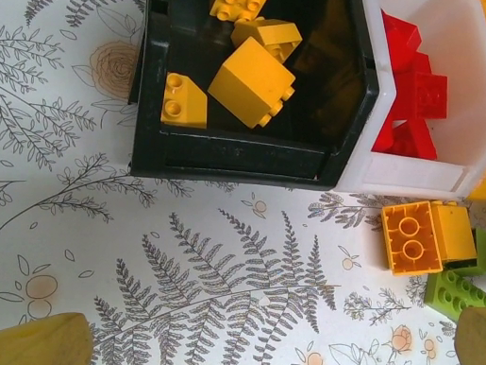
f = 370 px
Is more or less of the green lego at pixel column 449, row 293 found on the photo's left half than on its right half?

less

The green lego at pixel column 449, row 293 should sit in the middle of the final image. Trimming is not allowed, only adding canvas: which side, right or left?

right

